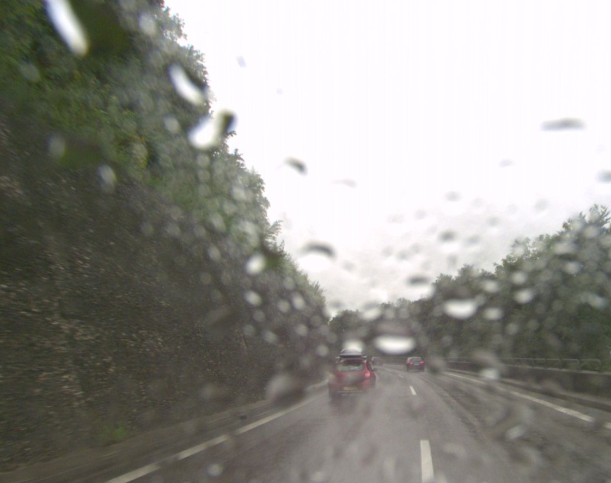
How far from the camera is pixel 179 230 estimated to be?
678 inches

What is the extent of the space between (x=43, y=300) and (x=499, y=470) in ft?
25.4

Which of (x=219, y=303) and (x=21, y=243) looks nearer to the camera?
(x=21, y=243)

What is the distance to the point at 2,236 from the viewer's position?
9.37 metres

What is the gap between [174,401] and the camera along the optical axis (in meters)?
12.4

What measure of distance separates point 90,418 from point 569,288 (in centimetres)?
3370

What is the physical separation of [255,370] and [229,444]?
9.88 m

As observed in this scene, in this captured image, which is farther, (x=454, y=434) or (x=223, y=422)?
(x=223, y=422)

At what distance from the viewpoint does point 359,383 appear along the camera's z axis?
1826 centimetres

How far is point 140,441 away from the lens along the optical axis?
9496 millimetres

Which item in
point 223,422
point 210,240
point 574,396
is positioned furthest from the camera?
point 210,240

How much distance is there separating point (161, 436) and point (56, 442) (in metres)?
2.20

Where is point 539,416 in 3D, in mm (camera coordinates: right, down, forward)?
(5635, 4084, 11516)

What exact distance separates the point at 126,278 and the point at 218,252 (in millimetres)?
7566

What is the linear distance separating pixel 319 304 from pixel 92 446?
4075cm

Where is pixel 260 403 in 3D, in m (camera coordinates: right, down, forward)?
(-1.44, 5.26, 17.22)

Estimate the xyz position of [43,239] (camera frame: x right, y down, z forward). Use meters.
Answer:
(-4.46, 0.09, 10.34)

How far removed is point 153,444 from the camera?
30.8 feet

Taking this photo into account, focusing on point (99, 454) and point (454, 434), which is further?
point (454, 434)

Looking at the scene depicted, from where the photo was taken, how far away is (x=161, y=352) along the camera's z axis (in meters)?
12.7

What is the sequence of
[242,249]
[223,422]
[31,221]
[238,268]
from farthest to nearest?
[242,249], [238,268], [223,422], [31,221]

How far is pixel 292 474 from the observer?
254 inches

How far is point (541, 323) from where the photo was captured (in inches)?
1409
